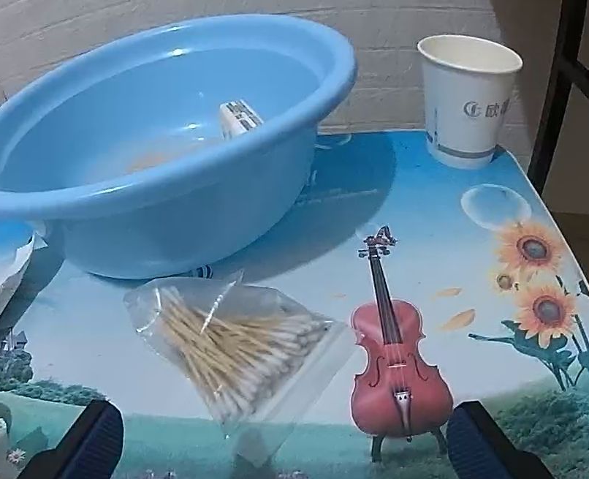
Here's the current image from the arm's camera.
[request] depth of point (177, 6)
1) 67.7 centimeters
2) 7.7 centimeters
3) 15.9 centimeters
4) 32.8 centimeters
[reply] 1)
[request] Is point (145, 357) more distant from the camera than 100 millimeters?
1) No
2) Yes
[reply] 2)
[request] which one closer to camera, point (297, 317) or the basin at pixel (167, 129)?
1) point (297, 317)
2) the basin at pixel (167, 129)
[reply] 1)
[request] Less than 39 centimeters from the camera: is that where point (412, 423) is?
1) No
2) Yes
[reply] 2)
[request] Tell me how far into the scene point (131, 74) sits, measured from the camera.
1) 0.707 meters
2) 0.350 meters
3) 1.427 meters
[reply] 2)
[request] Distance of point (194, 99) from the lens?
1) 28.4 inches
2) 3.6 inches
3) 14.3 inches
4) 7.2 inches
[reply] 3)
